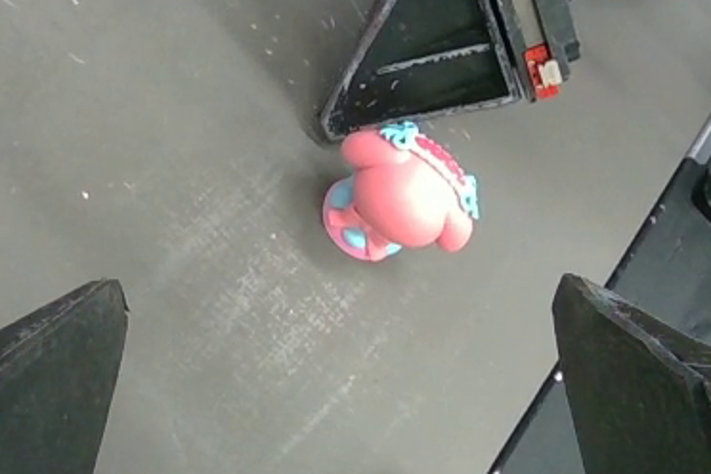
Q1. What's the camera's distance to the pink bear figurine?
A1. 267mm.

Q2. Judging by the image, how wide do you think the pink bear figurine is?
A2. 61mm.

